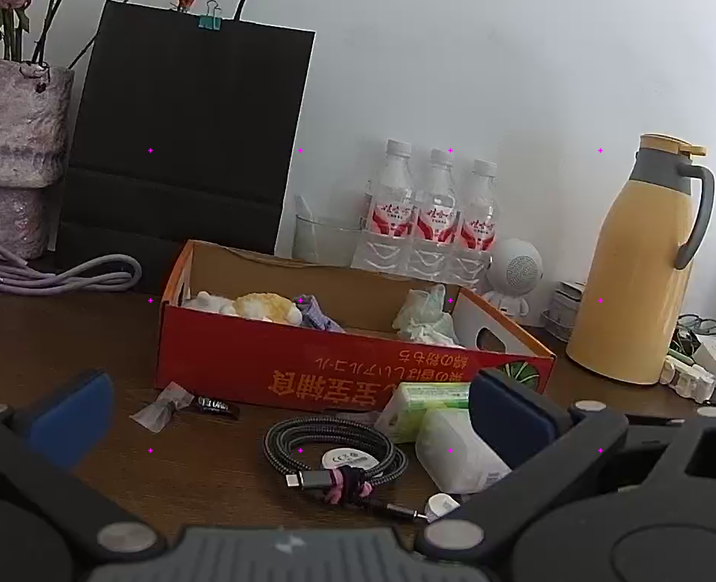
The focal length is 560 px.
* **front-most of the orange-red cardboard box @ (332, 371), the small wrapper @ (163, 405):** The small wrapper.
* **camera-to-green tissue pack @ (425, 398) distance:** 39 cm.
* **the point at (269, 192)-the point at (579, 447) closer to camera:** The point at (579, 447).
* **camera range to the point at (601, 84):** 78 cm.
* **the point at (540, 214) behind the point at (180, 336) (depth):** 42 cm.
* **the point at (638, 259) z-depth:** 64 cm.
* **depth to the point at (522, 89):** 76 cm.
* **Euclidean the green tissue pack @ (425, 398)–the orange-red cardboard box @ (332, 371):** 8 cm.
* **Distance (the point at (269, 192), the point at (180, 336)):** 26 cm.
